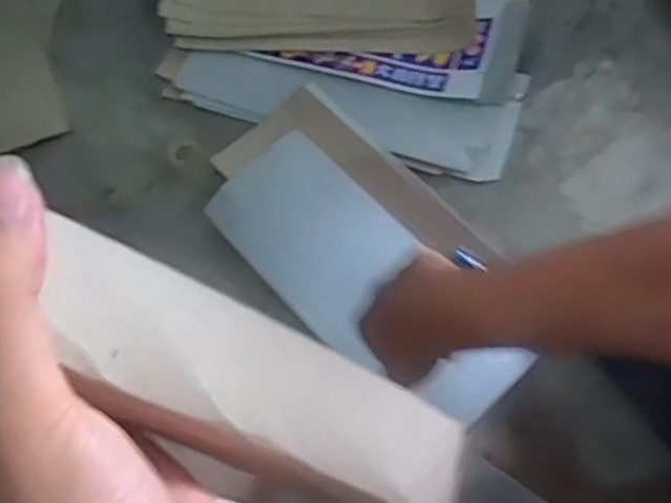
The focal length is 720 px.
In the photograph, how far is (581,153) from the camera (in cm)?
84.1

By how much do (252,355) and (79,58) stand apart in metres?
0.84

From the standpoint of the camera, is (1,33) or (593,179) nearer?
(593,179)

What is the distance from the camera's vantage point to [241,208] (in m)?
0.81

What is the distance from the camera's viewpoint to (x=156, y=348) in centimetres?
19.8

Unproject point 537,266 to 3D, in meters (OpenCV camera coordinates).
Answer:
(0.098, 0.007, 0.349)

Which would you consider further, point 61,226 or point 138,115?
point 138,115

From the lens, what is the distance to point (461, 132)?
2.740 ft

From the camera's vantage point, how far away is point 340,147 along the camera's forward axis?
83.8 centimetres

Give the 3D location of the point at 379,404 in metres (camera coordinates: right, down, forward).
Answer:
(0.015, 0.051, 0.239)

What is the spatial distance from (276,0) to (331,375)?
77.7cm

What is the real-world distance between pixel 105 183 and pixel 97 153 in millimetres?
46

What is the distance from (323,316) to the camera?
2.533ft

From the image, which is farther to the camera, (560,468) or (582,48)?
(582,48)

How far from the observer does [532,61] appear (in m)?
0.86

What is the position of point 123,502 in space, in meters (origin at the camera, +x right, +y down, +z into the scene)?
(-0.048, 0.057, 0.165)

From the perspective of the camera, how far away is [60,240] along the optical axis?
0.19m

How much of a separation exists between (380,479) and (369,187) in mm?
604

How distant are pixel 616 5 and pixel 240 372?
85.3 cm

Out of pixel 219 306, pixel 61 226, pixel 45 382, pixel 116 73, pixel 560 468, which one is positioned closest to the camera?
pixel 45 382

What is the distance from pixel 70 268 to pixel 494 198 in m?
0.67

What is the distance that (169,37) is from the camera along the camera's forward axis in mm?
916

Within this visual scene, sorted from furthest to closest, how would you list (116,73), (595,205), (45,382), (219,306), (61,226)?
1. (116,73)
2. (595,205)
3. (219,306)
4. (61,226)
5. (45,382)
